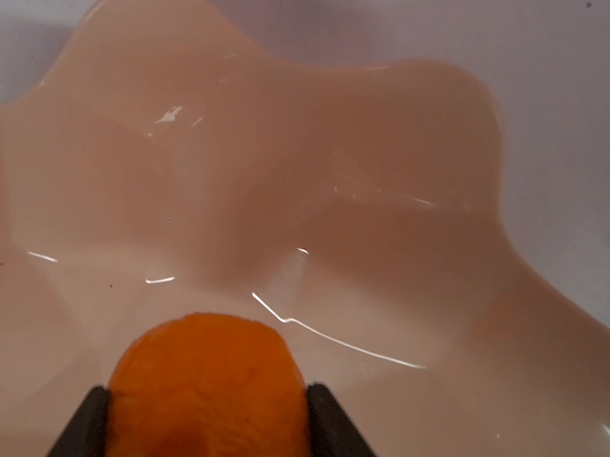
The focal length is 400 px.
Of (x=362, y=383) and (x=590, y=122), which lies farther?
(x=590, y=122)

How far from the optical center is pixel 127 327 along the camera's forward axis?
0.530 feet

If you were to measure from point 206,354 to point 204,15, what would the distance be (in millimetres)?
87

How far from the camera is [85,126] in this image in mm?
122

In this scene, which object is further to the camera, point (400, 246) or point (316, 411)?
point (400, 246)

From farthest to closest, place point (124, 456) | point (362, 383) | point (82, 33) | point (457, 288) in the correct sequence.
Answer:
point (362, 383)
point (457, 288)
point (82, 33)
point (124, 456)

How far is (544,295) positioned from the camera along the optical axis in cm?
14.5

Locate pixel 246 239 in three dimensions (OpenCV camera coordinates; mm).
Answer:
(-25, 4, 167)

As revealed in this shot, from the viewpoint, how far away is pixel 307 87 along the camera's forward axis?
0.129m

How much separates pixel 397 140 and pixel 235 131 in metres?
0.054

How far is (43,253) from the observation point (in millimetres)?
140

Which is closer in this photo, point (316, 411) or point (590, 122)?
point (316, 411)

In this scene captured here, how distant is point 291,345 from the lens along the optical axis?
17.7 cm

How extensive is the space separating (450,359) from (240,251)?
8.3cm

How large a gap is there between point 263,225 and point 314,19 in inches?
3.68

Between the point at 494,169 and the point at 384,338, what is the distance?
2.88 inches

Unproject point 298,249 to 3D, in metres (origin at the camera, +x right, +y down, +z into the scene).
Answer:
(-0.004, 0.008, 0.169)

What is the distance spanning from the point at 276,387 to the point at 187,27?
9.4cm

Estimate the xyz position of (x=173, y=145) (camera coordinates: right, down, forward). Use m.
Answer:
(-0.049, -0.029, 0.142)

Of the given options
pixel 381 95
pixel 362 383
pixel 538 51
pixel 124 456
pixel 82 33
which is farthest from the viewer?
pixel 538 51

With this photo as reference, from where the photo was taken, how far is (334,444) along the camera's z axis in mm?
82

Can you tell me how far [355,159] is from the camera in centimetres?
14.5

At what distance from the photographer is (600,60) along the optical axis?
0.718 feet
